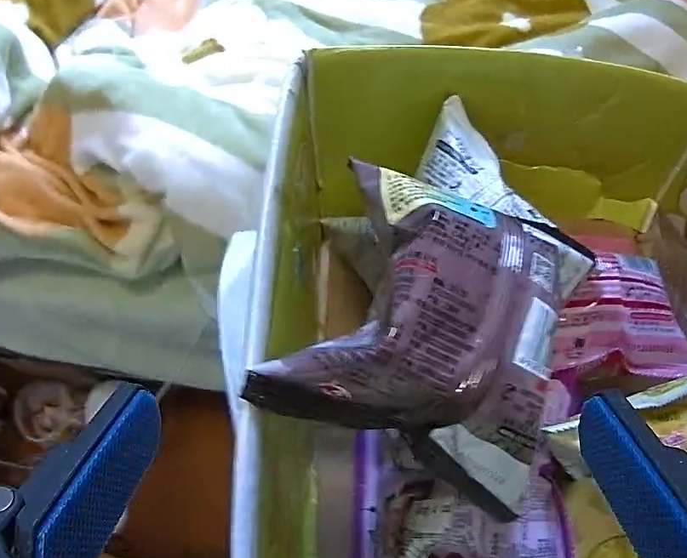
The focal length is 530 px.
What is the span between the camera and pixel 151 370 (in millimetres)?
663

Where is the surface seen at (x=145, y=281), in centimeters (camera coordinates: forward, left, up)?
(53.5, 21.2, -0.4)

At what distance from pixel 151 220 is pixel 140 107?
105mm

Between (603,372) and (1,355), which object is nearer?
(603,372)

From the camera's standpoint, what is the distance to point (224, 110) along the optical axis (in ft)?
1.473

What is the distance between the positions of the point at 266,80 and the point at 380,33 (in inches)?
7.43

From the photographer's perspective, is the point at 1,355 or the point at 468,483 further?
the point at 1,355

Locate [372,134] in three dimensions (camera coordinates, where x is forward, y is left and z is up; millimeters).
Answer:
(261, -15, 74)

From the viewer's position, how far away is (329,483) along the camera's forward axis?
25.7 cm

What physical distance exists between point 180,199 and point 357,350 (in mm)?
319

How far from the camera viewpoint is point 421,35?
24.77 inches

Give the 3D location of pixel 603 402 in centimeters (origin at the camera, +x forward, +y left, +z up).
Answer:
(10.2, -5.6, -2.8)

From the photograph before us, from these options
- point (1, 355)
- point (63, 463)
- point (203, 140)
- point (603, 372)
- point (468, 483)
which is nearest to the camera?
point (63, 463)

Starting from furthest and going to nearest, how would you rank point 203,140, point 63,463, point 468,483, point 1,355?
1. point 1,355
2. point 203,140
3. point 468,483
4. point 63,463

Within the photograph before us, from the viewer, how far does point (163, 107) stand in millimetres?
428

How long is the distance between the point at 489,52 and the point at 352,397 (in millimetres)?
176

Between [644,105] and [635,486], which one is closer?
[635,486]

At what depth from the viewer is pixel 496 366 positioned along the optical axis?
0.520 feet

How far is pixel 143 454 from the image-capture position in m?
0.105

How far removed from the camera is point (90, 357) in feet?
2.141

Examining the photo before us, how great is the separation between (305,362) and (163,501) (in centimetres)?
84.7

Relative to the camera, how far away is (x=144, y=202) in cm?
45.5

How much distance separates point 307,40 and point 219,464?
2.332ft
